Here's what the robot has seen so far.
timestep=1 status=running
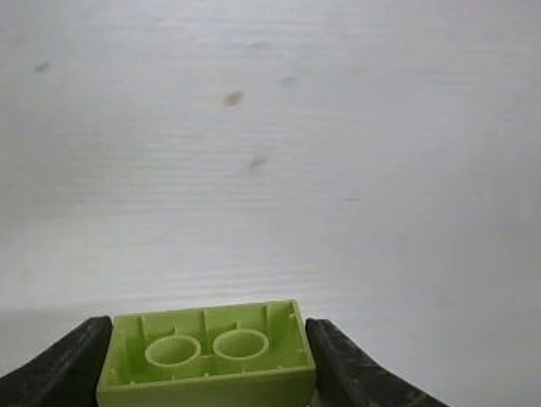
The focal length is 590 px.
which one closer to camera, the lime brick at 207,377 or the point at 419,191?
The nearer one is the lime brick at 207,377.
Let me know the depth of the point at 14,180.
Roughly 20.1 centimetres.
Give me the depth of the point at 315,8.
24.0 centimetres from the camera.
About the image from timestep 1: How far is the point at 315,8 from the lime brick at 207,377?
It comes to 16.5 centimetres.
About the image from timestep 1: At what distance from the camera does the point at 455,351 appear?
Approximately 29.8 centimetres.
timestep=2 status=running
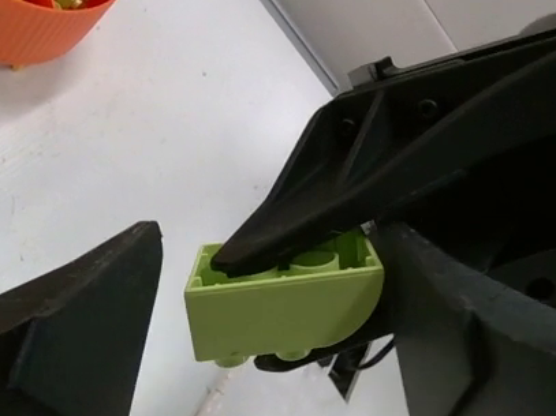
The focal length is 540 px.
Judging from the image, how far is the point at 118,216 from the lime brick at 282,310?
The distance is about 32.6 centimetres.
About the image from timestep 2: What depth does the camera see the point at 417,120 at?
That's 16.3 centimetres.
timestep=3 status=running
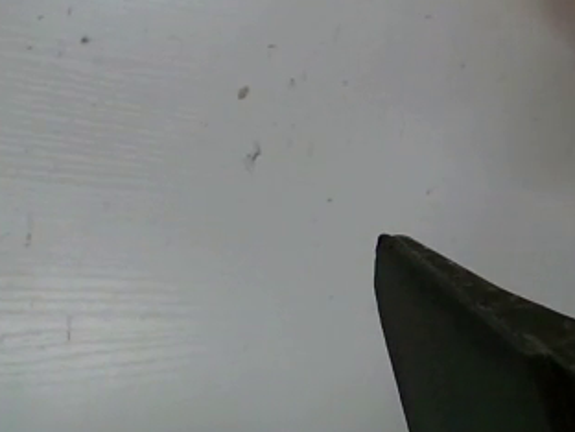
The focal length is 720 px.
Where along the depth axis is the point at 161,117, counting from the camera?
Approximately 26.8 centimetres.
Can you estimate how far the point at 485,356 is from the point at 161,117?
Estimated: 19.0 centimetres.
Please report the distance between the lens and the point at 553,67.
It's about 40.8 centimetres away.
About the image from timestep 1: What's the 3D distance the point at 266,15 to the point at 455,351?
The distance is about 18.5 centimetres.
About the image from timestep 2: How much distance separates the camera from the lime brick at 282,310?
13.3 centimetres.
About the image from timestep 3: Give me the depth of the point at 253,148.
About 29.7 centimetres from the camera.
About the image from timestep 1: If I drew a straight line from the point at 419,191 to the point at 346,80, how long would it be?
Roughly 6.2 centimetres in a straight line.
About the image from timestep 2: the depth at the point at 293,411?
Depth: 48.1 centimetres.
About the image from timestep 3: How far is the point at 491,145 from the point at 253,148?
About 15.1 centimetres apart.
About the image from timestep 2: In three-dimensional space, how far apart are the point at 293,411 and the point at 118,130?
That's roughly 28.9 centimetres.
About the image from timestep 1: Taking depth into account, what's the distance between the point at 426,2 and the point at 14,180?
The distance is about 18.1 centimetres.
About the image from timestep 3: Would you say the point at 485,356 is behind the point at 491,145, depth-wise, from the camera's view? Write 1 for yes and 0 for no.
0
